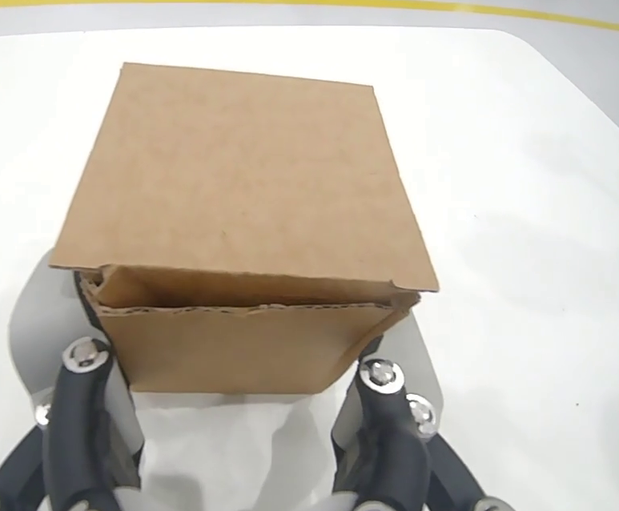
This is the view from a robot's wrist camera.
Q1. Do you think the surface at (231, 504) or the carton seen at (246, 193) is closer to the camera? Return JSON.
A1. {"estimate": "carton seen at (246, 193)"}

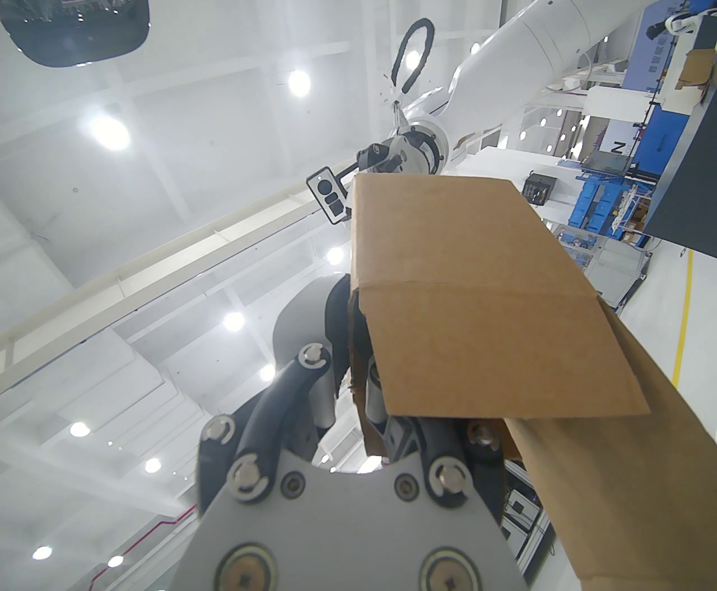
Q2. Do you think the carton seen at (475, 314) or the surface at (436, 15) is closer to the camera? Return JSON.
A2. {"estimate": "carton seen at (475, 314)"}

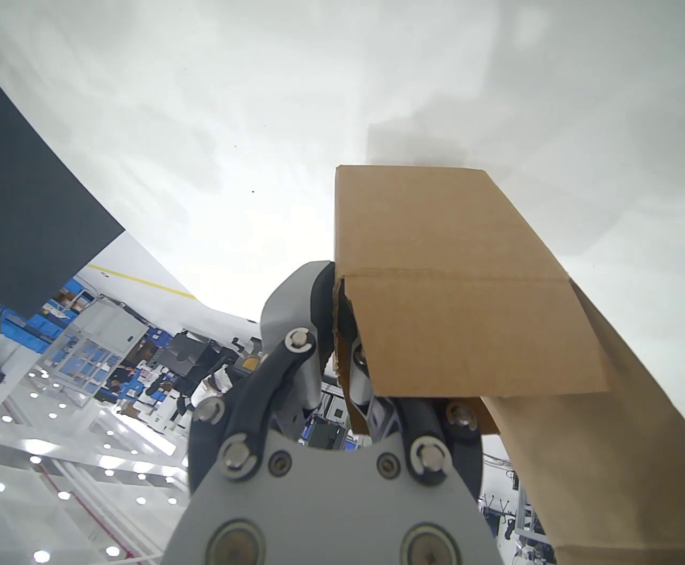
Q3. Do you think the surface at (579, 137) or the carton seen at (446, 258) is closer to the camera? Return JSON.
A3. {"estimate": "carton seen at (446, 258)"}

